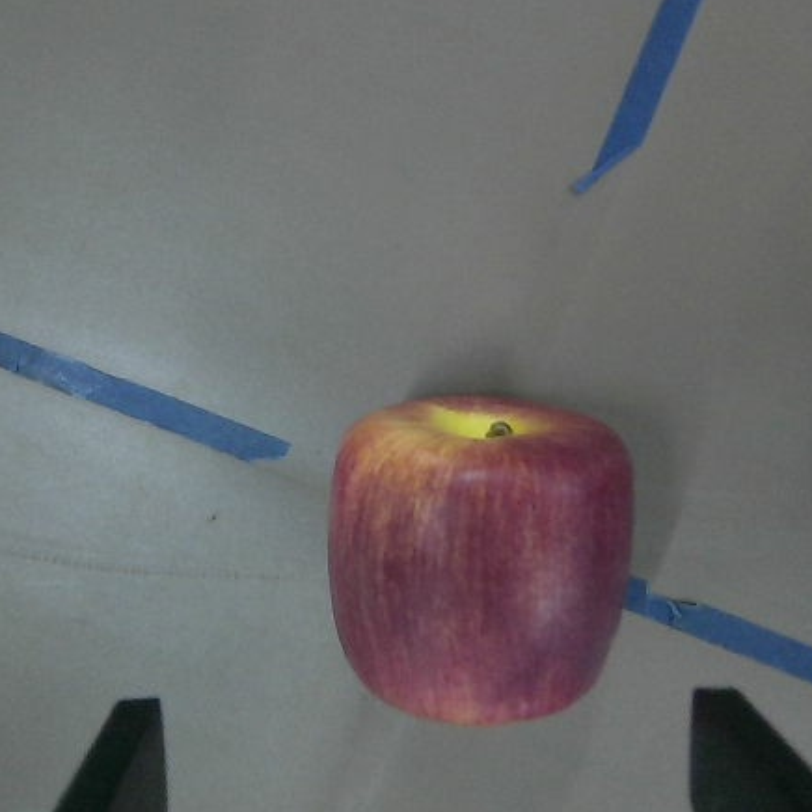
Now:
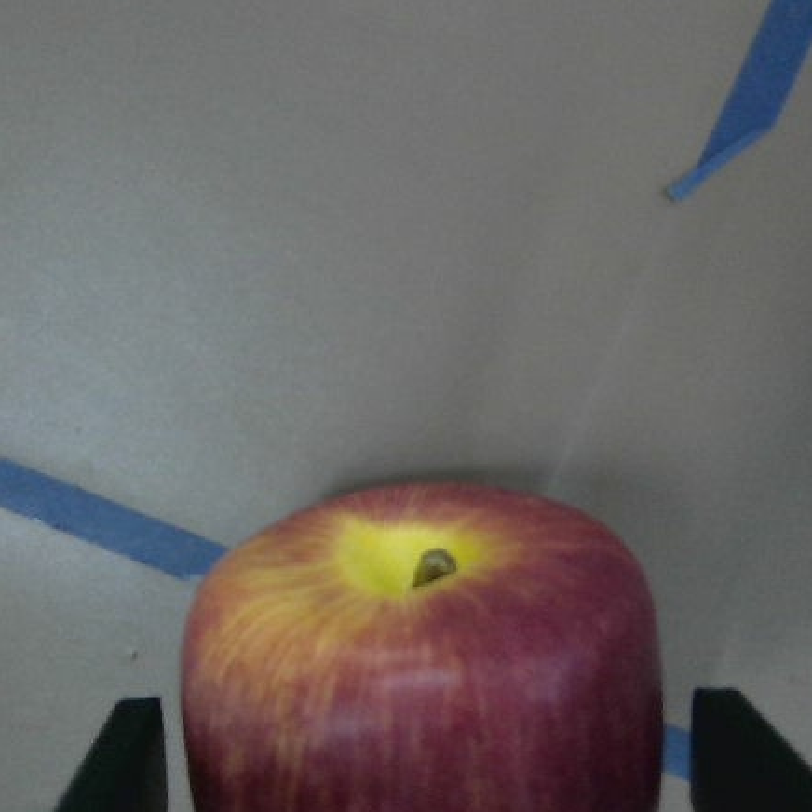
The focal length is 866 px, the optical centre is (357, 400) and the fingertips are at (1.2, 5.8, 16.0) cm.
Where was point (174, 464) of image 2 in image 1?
[242, 381]
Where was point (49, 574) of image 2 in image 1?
[155, 458]
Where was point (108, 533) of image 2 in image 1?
[196, 430]
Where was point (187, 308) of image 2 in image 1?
[250, 273]
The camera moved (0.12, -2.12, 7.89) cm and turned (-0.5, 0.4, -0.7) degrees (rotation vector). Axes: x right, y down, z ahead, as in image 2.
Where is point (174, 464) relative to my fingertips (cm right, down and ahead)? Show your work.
Match in image 1: (242, 381)
Lens distortion: small
With the camera's turn undone = (242, 381) rotated by (0.5, -0.4, 0.7) degrees = (236, 372)
Shift in y = 372 - 464 = -92 px
Pixels from centre = 372 - 400 = -28 px
Depth = (focal length × move down - pixels from centre × move ahead) / shift = (866 × (-2.12) - (-28) × 7.89) / (-92) = (-1835.92 - (-220.92)) / (-92) = -1615 / (-92) = 17.6 cm
Right of the camera = (x - centre x) × depth / focal length = (174 - 357) × 17.6 / 866 = -3.7 cm
Down from the camera = (y - centre y) × depth / focal length = (464 - 400) × 17.6 / 866 = 1.3 cm
From the fingertips = (right, down, depth) - fingertips = (-3.7, 1.3, 17.6) - (1.2, 5.8, 16.0) = (-4.9, -4.5, 1.6) cm
Between the fingers? no
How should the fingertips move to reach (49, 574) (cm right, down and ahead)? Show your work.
Match in image 1: (155, 458)
Lens distortion: small
With the camera's turn undone = (155, 458) rotated by (0.5, -0.4, 0.7) degrees = (148, 448)
Shift in y = 448 - 574 = -126 px
Pixels from centre = 448 - 400 = 48 px
Depth = (focal length × move down - pixels from centre × move ahead) / shift = (866 × (-2.12) - 48 × 7.89) / (-126) = (-1835.92 - 378.72) / (-126) = -2214.64 / (-126) = 17.6 cm
Right of the camera = (x - centre x) × depth / focal length = (49 - 357) × 17.6 / 866 = -6.3 cm
Down from the camera = (y - centre y) × depth / focal length = (574 - 400) × 17.6 / 866 = 3.5 cm
From the fingertips = (right, down, depth) - fingertips = (-6.3, 3.5, 17.6) - (1.2, 5.8, 16.0) = (-7.5, -2.3, 1.6) cm
Between the fingers? no
